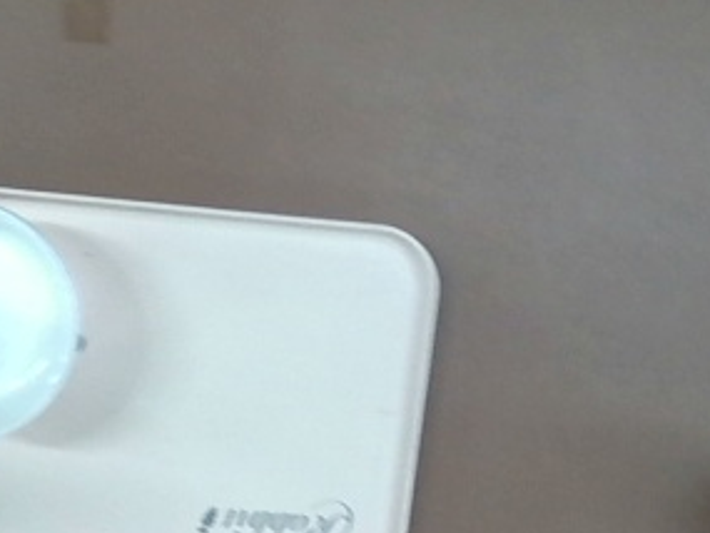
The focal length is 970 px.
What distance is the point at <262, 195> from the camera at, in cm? It's 52.7 cm away.
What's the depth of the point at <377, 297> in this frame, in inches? Around 21.2 in.
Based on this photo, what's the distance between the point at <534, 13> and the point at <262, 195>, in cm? I'd say 17.2 cm.
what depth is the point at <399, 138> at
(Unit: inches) The depth is 21.1 in.
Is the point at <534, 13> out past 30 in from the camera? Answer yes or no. no
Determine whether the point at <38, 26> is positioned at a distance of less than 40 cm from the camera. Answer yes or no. no
